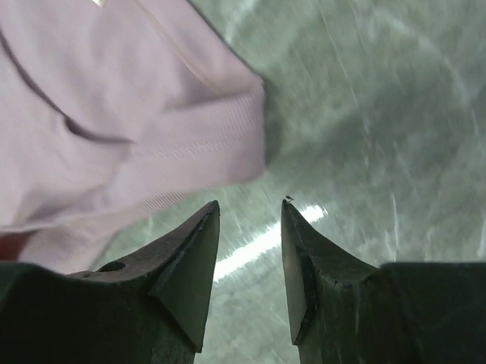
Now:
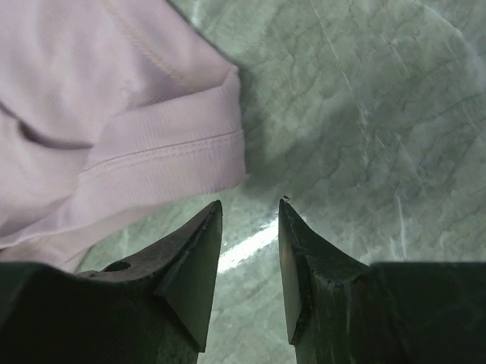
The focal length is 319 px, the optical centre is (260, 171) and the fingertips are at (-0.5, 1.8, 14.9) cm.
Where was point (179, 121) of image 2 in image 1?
[208, 122]
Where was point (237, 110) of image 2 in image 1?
[259, 114]
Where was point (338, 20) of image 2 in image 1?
[348, 45]
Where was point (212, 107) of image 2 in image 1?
[237, 111]
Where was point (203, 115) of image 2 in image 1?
[230, 117]
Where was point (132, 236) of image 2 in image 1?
[156, 223]
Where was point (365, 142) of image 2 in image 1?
[367, 147]
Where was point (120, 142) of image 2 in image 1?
[154, 138]
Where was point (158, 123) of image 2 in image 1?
[190, 123]
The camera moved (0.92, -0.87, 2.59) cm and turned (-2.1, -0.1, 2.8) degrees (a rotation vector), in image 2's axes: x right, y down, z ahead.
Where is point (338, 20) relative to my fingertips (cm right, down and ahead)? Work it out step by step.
Same point in image 1: (348, 45)
Lens distortion: small
Corrected for the turn = (348, 45) rotated by (2.1, 0.1, -2.8) degrees = (343, 27)
Shift in y = 27 − 20 = 7 px, too small to triangulate
Depth by eye ≈ 12.9 cm
Right of the camera = (x − centre x) × depth ÷ focal length = (338 − 260) × 12.9 ÷ 319 = 3.2 cm
Down from the camera = (y − centre y) × depth ÷ focal length = (20 − 171) × 12.9 ÷ 319 = -6.1 cm
From the fingertips = (right, down, depth) − fingertips = (3.2, -6.1, 12.9) − (-0.5, 1.8, 14.9) = (3.7, -7.9, -2.0) cm
Would the fingertips close on that exact spot? no
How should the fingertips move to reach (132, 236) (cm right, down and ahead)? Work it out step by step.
Same point in image 1: (156, 223)
Lens distortion: small
Corrected for the turn = (156, 223) rotated by (2.1, 0.1, -2.8) degrees = (160, 216)
Shift in x = 160 − 132 = 28 px
Pixels from centre = 160 − 260 = -100 px
Depth = (focal length × move right − pixels from centre × move ahead) ÷ shift = (319 × 0.92 − (-100) × 2.59) ÷ 28 = (293.48 − (-259)) ÷ 28 = 552.48 ÷ 28 = 19.7 cm
Right of the camera = (x − centre x) × depth ÷ focal length = (132 − 260) × 19.7 ÷ 319 = -7.9 cm
Down from the camera = (y − centre y) × depth ÷ focal length = (236 − 171) × 19.7 ÷ 319 = 4.0 cm
From the fingertips = (right, down, depth) − fingertips = (-7.9, 4.0, 19.7) − (-0.5, 1.8, 14.9) = (-7.4, 2.2, 4.8) cm
Would the fingertips close on that exact spot? no
